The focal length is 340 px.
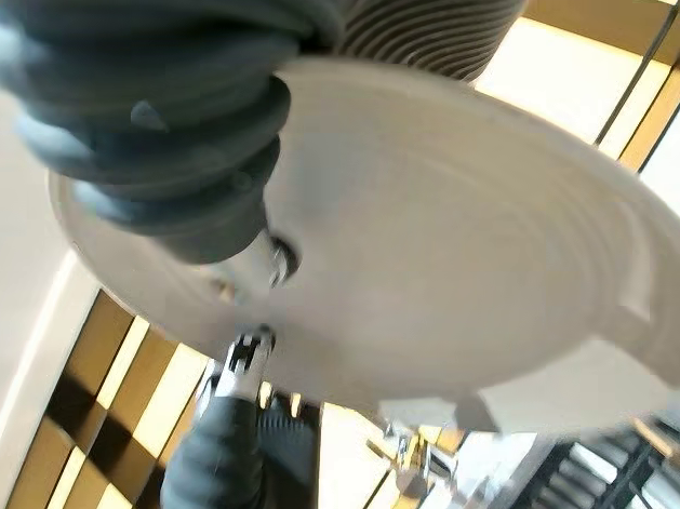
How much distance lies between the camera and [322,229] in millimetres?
106

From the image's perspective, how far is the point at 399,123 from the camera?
0.218 ft

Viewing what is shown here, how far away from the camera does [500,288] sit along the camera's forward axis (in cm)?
9.9

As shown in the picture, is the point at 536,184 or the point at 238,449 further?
the point at 238,449

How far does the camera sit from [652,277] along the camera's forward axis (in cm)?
7.0

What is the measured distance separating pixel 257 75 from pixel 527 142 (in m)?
0.044

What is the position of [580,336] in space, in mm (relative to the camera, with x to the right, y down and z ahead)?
(63, 22, 93)

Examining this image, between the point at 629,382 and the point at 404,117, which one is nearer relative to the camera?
the point at 404,117

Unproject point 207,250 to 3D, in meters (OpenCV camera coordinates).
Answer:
(-0.028, -0.001, 0.071)

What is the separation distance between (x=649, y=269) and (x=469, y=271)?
3.9 centimetres

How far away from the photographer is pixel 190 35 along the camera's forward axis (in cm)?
4.4

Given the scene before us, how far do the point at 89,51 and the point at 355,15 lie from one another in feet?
0.151

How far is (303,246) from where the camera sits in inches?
4.44

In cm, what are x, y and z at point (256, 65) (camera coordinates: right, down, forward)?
(-1.2, -2.8, 5.2)

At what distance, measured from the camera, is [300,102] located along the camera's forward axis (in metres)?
0.066

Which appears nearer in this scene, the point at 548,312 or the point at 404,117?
the point at 404,117

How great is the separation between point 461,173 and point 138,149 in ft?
0.198

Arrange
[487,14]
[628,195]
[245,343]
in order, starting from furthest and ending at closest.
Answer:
1. [245,343]
2. [487,14]
3. [628,195]

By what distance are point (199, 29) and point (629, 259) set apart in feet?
0.278

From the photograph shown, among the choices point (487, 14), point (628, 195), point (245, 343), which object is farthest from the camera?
point (245, 343)

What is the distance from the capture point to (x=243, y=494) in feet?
0.333

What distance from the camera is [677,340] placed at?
7.5 cm

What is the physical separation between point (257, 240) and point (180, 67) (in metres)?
0.050
